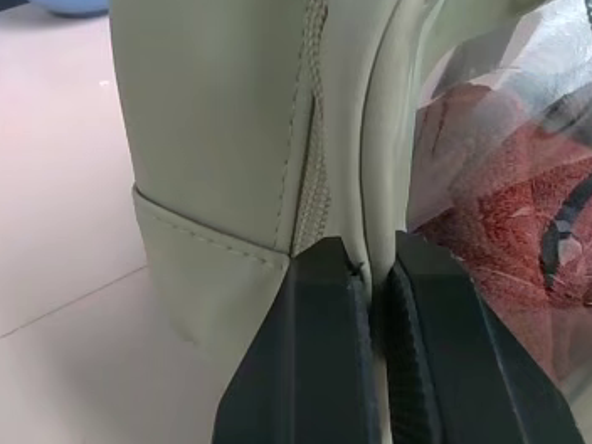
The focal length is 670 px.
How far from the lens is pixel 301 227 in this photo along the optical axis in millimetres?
115

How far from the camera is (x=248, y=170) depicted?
0.394 feet

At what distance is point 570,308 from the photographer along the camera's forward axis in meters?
0.170

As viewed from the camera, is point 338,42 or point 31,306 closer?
point 338,42

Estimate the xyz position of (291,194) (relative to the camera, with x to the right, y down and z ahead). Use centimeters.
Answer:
(-0.1, -0.5, 11.4)

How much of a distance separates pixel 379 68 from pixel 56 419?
0.545ft

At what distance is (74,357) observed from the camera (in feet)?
0.732

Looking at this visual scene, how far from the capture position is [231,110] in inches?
4.59

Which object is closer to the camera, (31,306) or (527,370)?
(527,370)

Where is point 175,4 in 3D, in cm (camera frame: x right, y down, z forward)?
(-2.1, -3.9, 11.7)

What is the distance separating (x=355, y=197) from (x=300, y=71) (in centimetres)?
2.6

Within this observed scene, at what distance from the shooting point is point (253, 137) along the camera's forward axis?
0.379 ft

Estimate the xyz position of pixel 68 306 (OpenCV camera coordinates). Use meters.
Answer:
(-0.084, 0.031, 0.244)

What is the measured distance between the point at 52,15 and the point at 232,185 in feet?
1.555

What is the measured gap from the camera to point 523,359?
0.230ft

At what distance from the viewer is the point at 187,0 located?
11.5 cm

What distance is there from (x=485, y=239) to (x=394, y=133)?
94 mm

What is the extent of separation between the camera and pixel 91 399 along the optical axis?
0.678ft

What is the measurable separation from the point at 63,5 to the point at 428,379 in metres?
0.510

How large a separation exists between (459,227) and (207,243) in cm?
7.0
